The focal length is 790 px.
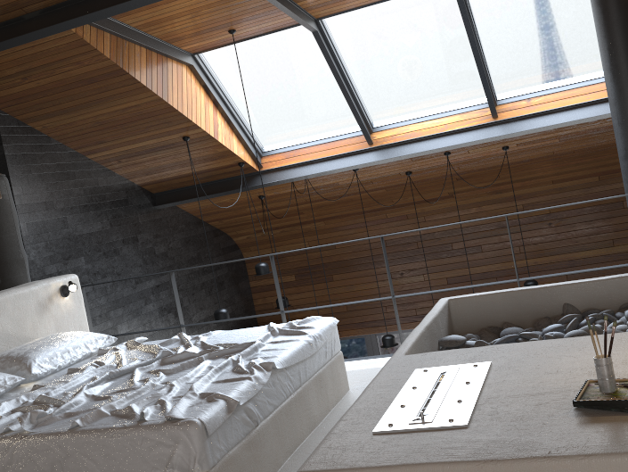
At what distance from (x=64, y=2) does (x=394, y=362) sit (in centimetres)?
370

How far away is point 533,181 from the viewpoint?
31.9ft

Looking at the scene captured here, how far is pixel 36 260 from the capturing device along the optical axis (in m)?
7.14

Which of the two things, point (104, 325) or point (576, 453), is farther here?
point (104, 325)

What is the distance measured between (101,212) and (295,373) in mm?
5001

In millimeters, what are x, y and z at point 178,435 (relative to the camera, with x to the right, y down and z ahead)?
(-496, 730, 2882)

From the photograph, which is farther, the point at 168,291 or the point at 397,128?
the point at 168,291

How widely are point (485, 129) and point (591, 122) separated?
112 centimetres

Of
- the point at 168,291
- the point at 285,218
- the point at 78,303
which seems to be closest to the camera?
the point at 78,303

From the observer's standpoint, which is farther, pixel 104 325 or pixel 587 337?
pixel 104 325

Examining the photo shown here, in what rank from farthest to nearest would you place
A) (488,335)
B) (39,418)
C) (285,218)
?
(285,218) > (488,335) > (39,418)

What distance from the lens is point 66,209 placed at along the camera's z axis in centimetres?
767

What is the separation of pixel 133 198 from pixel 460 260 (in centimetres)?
434

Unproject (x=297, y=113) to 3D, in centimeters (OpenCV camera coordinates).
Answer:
(-17, -130, 842)

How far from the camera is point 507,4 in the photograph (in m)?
7.12

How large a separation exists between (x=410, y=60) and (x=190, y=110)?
2193mm

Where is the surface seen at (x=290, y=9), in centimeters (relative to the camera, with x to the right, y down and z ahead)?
(-20, -191, 662)

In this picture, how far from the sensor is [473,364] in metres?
3.09

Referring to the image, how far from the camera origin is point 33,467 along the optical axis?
3.11m

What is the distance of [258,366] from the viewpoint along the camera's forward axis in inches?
138

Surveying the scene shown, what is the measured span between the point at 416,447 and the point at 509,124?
614 centimetres

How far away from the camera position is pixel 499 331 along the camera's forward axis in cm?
447

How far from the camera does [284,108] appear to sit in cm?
837
